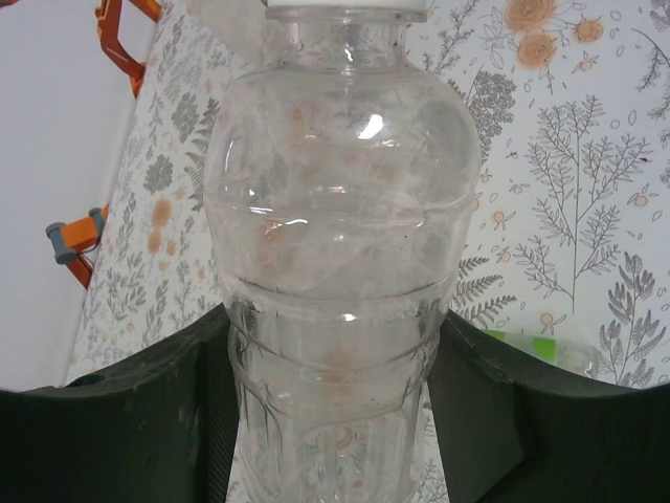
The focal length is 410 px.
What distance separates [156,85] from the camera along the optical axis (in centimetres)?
62.1

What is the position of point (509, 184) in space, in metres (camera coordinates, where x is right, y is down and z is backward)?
(0.148, -0.056, -0.340)

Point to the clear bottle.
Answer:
(340,210)

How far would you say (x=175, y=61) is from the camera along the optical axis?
0.61 m

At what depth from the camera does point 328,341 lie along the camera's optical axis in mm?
82

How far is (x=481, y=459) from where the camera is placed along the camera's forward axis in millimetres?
83

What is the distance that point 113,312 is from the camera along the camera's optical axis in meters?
0.58

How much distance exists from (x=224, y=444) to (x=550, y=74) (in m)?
0.37

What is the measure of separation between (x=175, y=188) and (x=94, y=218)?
0.20 metres

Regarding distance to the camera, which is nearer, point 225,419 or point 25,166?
point 225,419

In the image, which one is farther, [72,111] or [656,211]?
[72,111]

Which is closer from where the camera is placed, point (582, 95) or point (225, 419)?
point (225, 419)

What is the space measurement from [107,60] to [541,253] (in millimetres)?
674

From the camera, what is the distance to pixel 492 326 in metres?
0.33

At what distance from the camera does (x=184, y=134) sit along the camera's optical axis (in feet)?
1.86

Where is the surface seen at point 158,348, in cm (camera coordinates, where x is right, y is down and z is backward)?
(-4.1, 2.3, -9.6)

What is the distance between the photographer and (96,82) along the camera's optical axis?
62.6 cm

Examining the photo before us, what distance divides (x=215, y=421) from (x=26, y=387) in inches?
27.04
